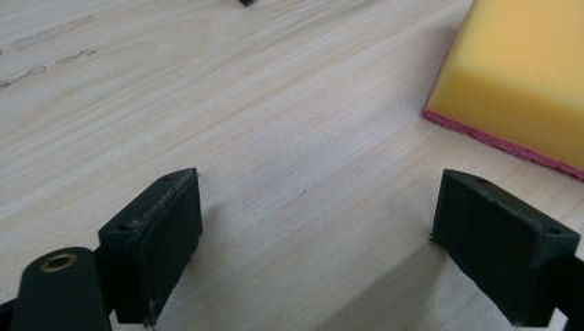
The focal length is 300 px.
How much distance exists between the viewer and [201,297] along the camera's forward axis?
0.095 meters

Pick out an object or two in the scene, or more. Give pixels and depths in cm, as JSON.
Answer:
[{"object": "sponge", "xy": [524, 76], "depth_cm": 10.0}]

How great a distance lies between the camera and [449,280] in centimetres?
9.7

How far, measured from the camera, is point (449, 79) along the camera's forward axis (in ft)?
0.349

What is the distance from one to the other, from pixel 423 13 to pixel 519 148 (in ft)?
0.297

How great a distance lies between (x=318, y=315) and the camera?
0.305ft

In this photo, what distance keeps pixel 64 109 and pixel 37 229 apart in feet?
0.179

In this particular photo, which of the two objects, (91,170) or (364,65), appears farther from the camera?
(364,65)

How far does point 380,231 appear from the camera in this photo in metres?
0.105

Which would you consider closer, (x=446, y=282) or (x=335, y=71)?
(x=446, y=282)

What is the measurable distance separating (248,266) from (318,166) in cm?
4.5

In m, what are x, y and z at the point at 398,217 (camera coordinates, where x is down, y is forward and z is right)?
(0.018, 0.107, 0.038)

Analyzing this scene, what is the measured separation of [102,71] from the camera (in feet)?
0.464

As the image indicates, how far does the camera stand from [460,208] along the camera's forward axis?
0.263 ft

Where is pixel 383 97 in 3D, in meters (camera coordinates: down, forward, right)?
(-0.031, 0.133, 0.041)

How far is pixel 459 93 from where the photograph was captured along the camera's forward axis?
0.357 feet

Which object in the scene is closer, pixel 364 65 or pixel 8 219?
pixel 8 219

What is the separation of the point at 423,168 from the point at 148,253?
99 mm
